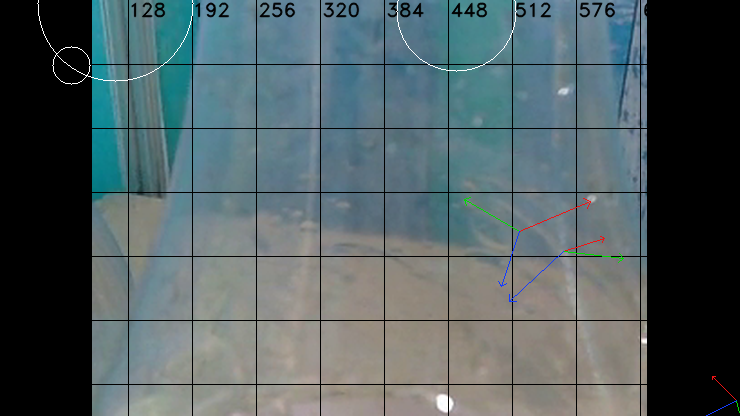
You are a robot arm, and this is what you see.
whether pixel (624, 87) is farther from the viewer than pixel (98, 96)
No
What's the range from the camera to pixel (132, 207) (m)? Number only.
0.690
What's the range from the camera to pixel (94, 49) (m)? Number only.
0.706
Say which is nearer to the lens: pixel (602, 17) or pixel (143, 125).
pixel (602, 17)
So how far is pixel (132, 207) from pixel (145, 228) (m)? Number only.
0.062
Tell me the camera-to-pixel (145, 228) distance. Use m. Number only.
0.638
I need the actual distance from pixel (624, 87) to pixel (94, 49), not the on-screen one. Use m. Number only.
0.495
